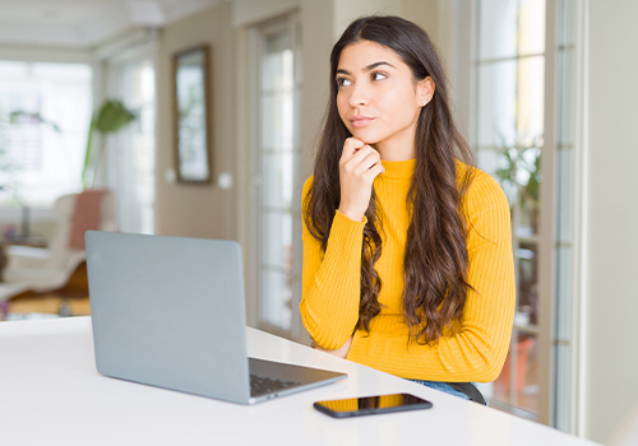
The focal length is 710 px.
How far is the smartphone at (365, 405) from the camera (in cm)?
86.8
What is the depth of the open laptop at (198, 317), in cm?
94.6
